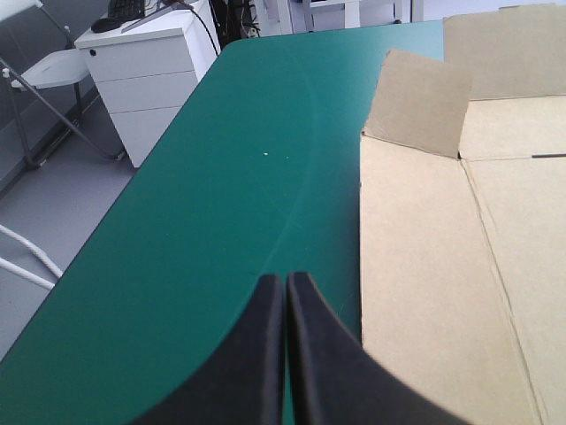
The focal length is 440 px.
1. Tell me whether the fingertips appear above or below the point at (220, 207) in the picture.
below
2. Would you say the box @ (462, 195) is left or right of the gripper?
right
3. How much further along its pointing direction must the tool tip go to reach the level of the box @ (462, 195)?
25.1 centimetres
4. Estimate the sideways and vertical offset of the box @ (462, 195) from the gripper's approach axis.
15.9 centimetres right, then 6.6 centimetres down
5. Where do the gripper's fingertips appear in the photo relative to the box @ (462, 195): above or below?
below
